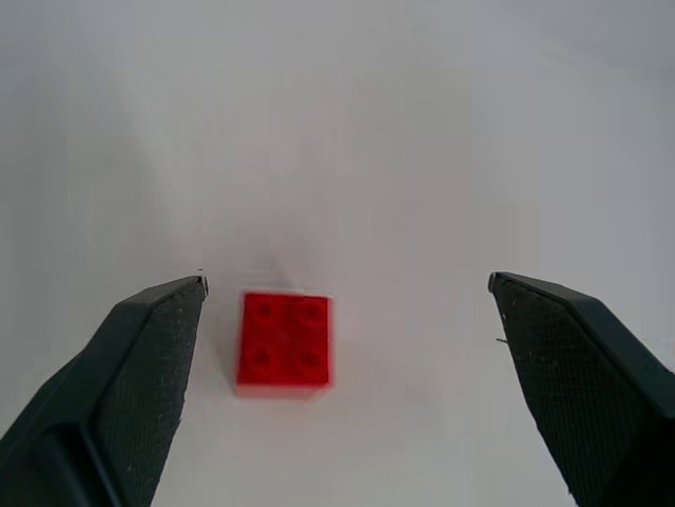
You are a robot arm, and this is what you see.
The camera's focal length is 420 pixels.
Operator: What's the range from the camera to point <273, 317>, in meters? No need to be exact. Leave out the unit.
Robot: 0.14
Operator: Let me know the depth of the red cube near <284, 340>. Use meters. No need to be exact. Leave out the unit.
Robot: 0.14
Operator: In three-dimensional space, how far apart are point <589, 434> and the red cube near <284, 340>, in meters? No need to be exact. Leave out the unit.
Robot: 0.09
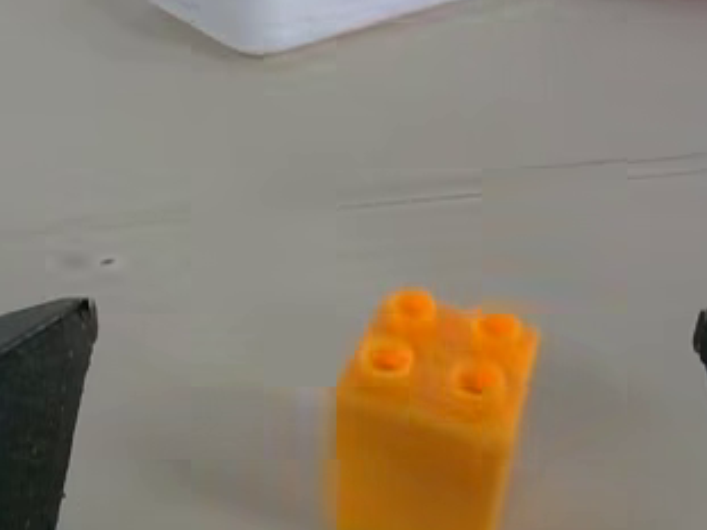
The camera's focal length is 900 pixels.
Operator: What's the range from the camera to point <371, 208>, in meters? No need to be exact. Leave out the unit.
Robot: 0.26
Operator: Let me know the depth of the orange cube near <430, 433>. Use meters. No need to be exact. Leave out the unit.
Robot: 0.15
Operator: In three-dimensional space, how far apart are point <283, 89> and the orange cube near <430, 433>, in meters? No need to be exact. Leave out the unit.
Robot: 0.20
